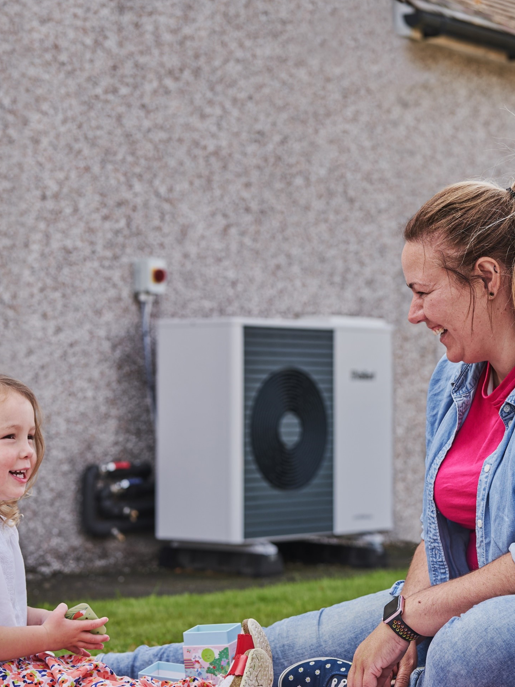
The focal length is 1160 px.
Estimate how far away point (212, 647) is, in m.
2.742
